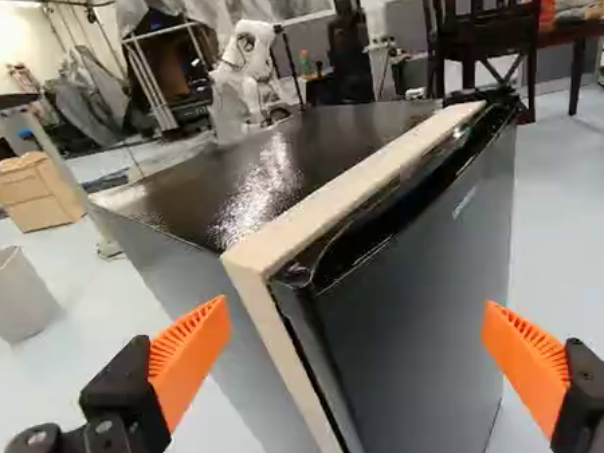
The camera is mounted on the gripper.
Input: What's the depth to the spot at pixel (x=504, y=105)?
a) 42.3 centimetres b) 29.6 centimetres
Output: a
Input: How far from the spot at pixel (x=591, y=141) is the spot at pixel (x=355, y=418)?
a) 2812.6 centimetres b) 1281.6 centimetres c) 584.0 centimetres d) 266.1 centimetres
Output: d
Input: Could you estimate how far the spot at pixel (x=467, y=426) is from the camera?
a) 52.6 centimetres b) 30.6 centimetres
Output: a
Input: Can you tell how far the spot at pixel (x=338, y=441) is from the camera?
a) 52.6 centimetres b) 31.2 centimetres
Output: b
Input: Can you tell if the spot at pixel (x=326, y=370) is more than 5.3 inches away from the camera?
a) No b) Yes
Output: b
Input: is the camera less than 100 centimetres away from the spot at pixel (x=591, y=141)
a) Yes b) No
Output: b
